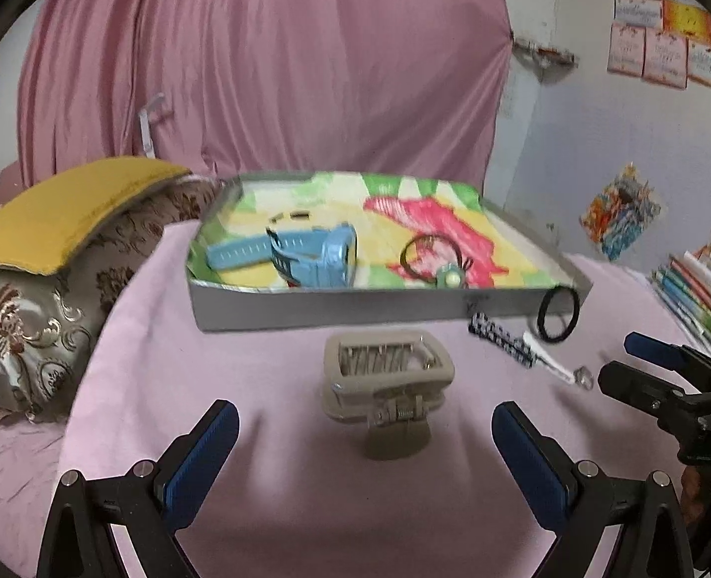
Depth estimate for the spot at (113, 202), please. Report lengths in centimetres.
around 38.8 cm
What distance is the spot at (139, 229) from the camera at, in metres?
around 0.508 m
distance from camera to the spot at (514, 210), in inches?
around 55.6 in
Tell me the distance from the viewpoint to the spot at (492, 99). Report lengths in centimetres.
around 111.5 cm
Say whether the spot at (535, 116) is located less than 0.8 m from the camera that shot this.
no
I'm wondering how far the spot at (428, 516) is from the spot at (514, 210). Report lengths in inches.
around 63.6 in
